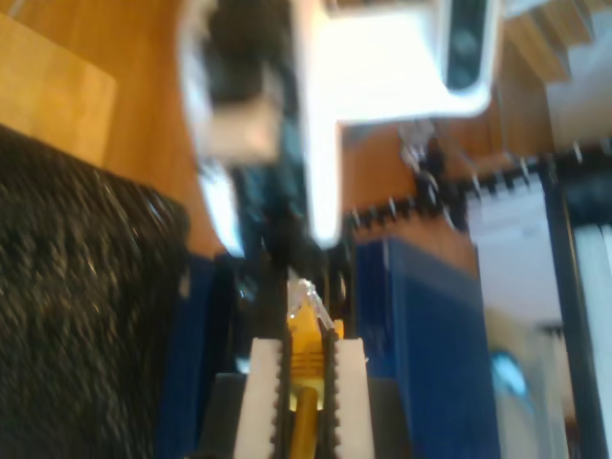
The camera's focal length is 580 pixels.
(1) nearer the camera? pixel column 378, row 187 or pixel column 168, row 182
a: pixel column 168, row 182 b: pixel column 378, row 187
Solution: a: pixel column 168, row 182
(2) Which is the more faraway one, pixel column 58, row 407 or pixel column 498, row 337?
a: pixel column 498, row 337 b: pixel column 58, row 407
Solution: a: pixel column 498, row 337
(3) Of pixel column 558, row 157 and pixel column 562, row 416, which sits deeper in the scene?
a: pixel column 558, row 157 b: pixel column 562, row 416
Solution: b: pixel column 562, row 416
